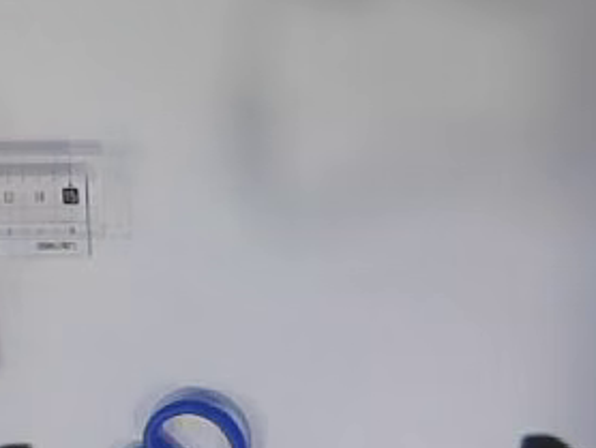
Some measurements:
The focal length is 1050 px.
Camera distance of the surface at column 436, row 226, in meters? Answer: 0.317m
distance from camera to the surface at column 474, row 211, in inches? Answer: 12.4in
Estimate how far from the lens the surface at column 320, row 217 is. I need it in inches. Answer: 12.7in
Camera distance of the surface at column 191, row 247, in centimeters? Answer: 33.0cm
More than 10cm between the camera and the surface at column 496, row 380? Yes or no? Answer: Yes
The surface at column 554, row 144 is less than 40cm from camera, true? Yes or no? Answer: Yes
